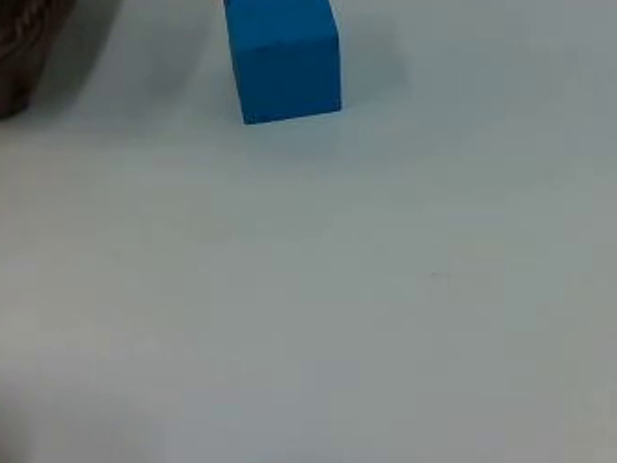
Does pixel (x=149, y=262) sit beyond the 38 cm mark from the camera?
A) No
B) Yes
B
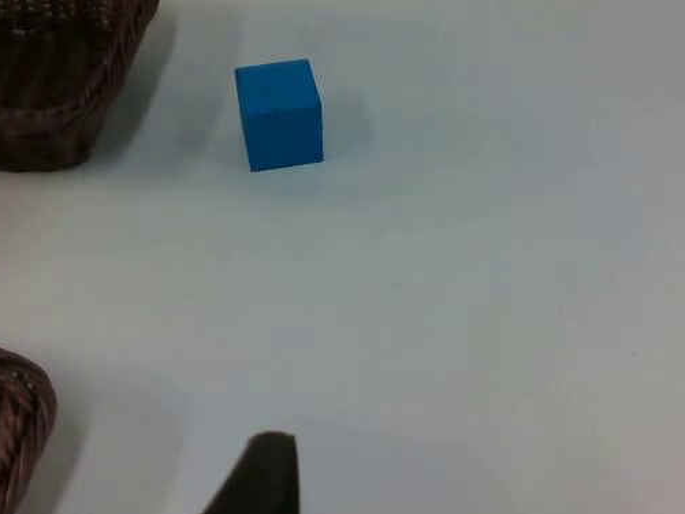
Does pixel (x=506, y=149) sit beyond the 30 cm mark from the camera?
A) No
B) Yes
B
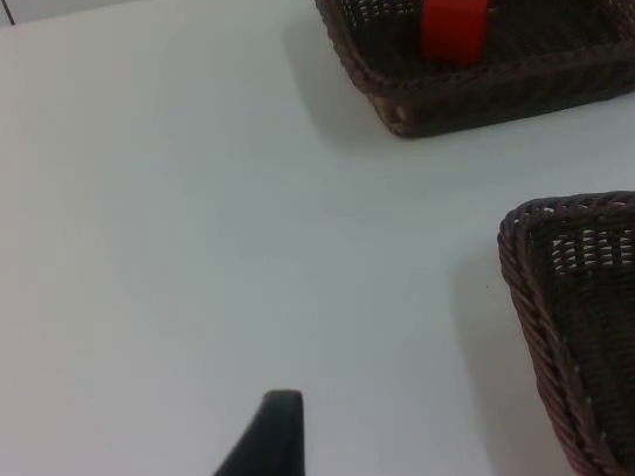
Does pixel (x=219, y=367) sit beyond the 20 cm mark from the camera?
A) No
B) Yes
B
